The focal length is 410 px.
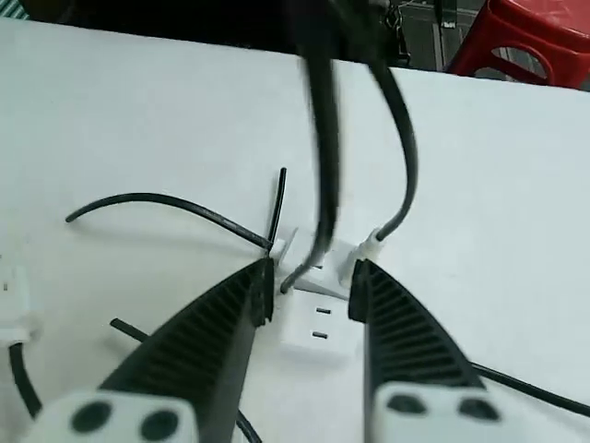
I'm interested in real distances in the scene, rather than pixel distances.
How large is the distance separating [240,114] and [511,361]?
0.222 meters

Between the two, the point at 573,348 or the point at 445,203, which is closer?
the point at 573,348

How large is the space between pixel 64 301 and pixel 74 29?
0.228m

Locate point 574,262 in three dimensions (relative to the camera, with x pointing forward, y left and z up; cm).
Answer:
(24.5, -16.0, -2.4)

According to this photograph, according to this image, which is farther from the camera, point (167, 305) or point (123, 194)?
point (123, 194)

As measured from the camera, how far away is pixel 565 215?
262 mm

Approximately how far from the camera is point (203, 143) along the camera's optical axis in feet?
0.895

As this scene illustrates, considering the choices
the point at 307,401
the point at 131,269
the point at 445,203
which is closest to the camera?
the point at 307,401

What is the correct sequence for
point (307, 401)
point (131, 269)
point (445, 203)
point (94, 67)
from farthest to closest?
point (94, 67), point (445, 203), point (131, 269), point (307, 401)

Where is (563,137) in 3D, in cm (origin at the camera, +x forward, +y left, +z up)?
(29.7, -18.5, 6.0)

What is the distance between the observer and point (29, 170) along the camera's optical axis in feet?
0.835

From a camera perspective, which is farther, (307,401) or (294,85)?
(294,85)

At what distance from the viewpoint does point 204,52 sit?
31.9cm

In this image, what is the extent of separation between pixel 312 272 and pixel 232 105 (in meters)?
0.145

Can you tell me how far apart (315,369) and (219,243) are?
87 mm

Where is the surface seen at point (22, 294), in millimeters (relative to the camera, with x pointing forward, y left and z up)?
(209, 141, -37)

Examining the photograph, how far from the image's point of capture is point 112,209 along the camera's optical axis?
244mm

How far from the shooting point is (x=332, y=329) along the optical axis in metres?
0.199

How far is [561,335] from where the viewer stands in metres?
0.222

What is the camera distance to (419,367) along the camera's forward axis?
0.086 metres

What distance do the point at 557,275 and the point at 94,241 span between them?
26.3 cm

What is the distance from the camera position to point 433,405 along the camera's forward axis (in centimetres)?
7.4

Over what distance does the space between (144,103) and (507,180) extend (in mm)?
250
